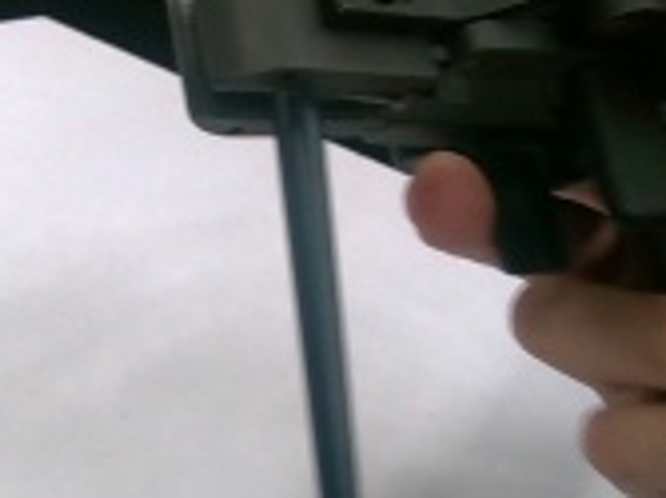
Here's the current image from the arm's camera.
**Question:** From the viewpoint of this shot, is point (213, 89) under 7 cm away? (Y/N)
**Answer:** N

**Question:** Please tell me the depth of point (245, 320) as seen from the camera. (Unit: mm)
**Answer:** It's roughly 330 mm from the lens.

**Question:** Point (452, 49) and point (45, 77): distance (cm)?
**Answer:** It's about 38.5 cm.

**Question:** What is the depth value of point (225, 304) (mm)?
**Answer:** About 334 mm from the camera.

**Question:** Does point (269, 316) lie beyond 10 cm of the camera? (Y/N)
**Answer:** Y

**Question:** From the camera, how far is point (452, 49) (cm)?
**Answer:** Roughly 14.8 cm.

